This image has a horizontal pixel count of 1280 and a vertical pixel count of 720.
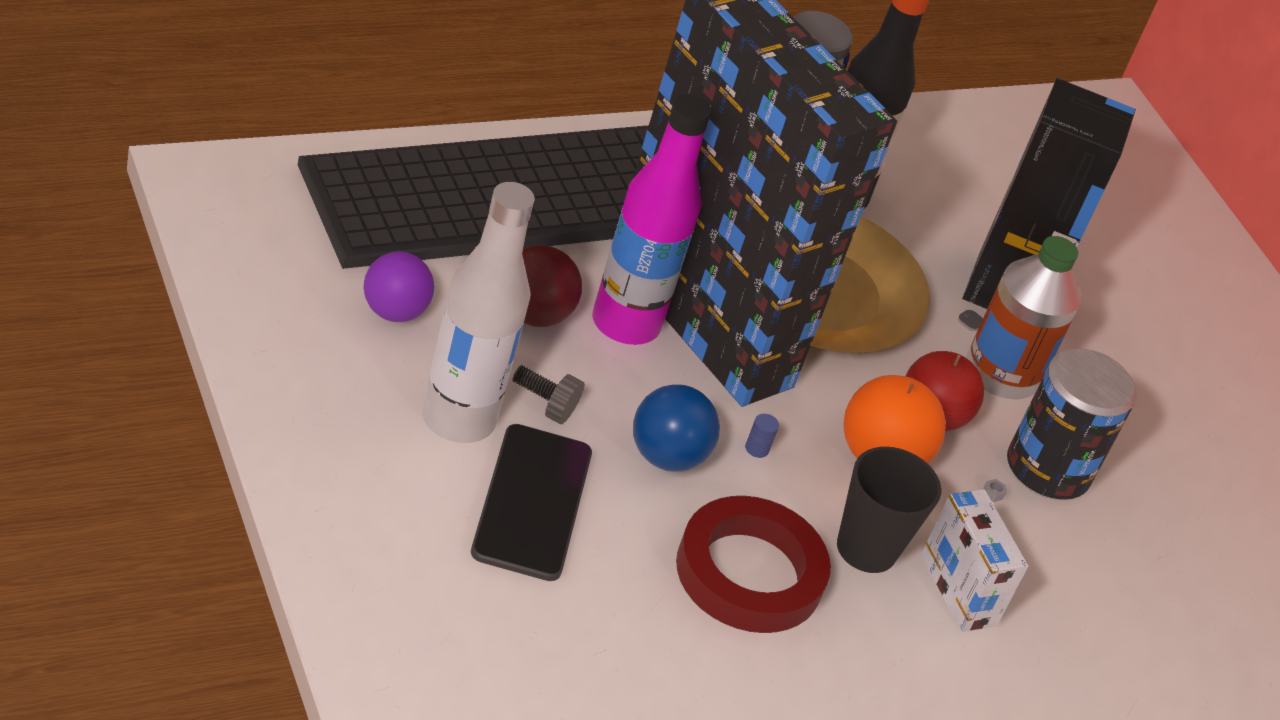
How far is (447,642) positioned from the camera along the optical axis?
5.474ft

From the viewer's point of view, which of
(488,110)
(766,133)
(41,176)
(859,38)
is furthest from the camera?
(859,38)

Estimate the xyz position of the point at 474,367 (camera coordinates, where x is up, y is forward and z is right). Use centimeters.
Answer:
(-0.6, 175.1, -12.4)

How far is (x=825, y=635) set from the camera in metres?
1.75

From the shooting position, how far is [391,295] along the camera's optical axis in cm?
184.8

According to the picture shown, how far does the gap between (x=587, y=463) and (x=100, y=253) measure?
1.44m

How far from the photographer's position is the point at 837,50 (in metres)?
2.03

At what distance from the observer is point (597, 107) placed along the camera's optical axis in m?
3.52

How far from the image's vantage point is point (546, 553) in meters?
1.74

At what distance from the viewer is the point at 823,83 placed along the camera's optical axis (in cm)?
175.0

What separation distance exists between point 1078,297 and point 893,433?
0.22 m

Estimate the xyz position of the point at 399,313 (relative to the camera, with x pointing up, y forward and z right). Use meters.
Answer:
(0.037, 1.857, -0.192)

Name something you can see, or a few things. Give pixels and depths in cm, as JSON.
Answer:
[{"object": "ball", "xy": [676, 428], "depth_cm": 179.0}, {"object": "cup", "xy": [885, 507], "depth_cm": 174.8}]

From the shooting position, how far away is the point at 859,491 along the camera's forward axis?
69.13 inches

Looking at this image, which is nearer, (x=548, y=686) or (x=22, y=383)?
(x=548, y=686)

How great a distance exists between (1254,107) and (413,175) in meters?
0.81

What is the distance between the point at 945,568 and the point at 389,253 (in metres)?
0.51

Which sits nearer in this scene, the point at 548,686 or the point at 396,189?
the point at 548,686
